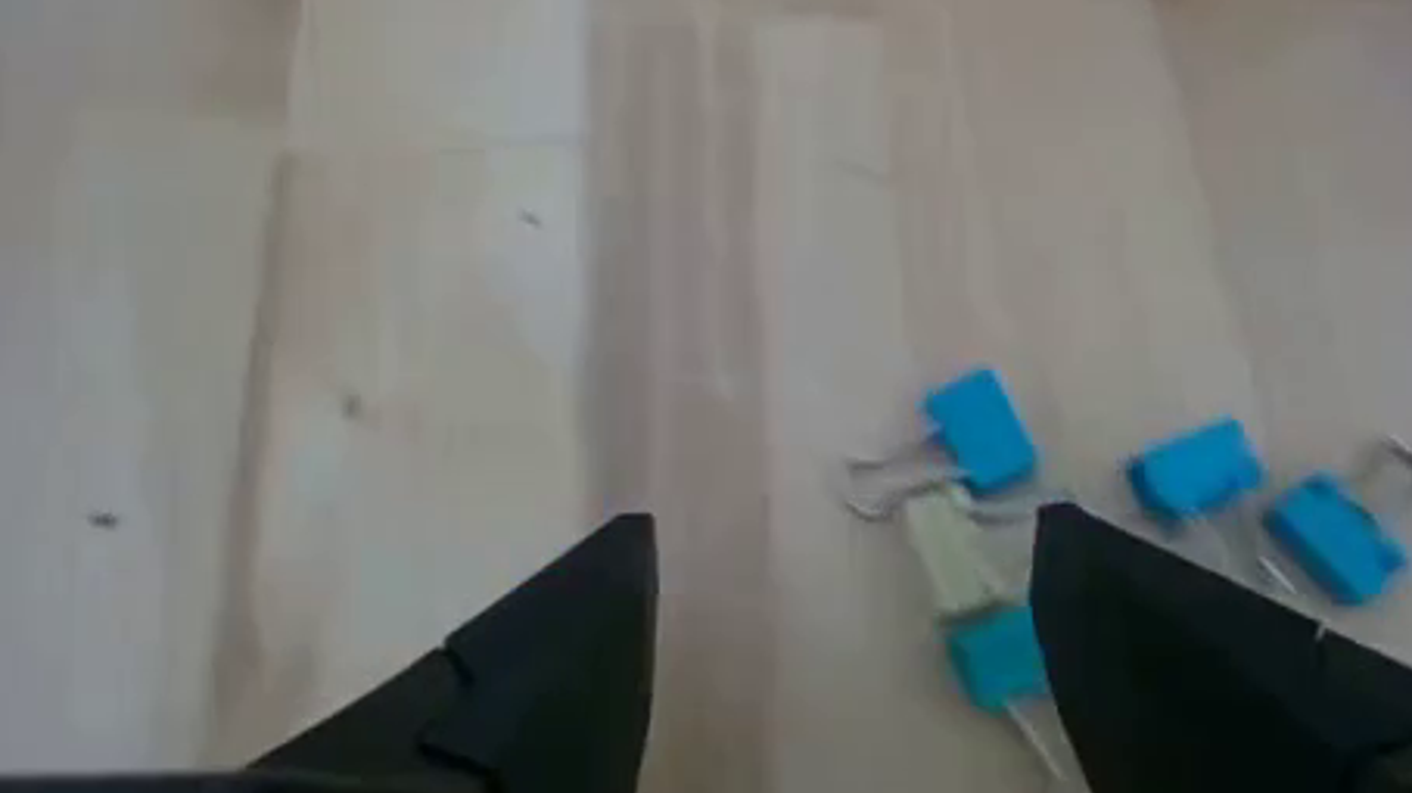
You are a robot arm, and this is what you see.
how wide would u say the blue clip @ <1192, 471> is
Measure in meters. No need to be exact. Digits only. 0.01
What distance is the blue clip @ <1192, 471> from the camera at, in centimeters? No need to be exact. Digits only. 13
